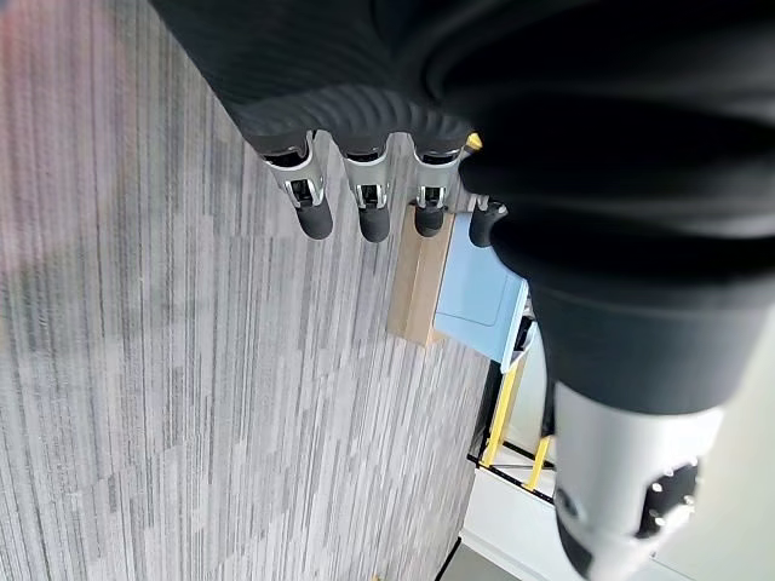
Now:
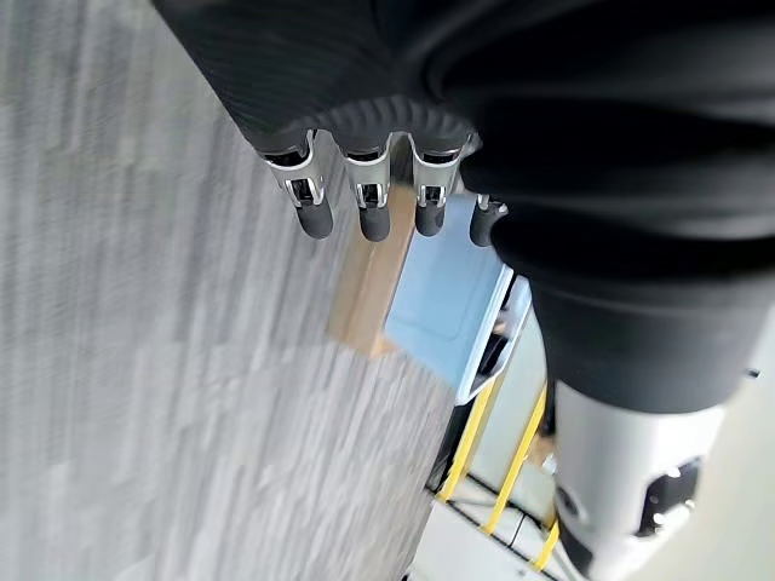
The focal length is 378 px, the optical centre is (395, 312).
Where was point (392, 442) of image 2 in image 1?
[439, 417]
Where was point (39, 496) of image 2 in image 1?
[229, 466]
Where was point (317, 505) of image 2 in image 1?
[388, 472]
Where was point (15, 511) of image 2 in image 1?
[217, 477]
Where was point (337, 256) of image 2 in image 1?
[390, 270]
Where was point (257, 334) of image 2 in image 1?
[343, 338]
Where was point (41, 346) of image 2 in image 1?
[232, 363]
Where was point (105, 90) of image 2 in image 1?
[263, 195]
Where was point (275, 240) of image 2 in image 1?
[352, 267]
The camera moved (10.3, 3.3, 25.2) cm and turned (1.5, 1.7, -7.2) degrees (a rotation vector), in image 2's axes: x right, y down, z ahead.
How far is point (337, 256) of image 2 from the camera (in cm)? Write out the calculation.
In image 1: (390, 270)
Lens distortion: small
With the camera's turn undone = (390, 270) rotated by (-1.5, -1.7, 7.2) degrees = (384, 279)
Shift in x = 384 - 337 = 47 px
Pixels from centre = 384 - 395 = -11 px
Depth = (focal length * move right - pixels from centre * move ahead) / shift = (378 * 10.3 - (-11) * 25.2) / 47 = (3893.4 - (-277.2)) / 47 = 4170.6 / 47 = 88.7 cm
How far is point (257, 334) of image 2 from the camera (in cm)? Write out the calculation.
In image 1: (343, 338)
Lens distortion: small
With the camera's turn undone = (343, 338) rotated by (-1.5, -1.7, 7.2) degrees = (328, 341)
Shift in x = 328 - 257 = 71 px
Pixels from centre = 328 - 395 = -67 px
Depth = (focal length * move right - pixels from centre * move ahead) / shift = (378 * 10.3 - (-67) * 25.2) / 71 = (3893.4 - (-1688.4)) / 71 = 5581.8 / 71 = 78.6 cm
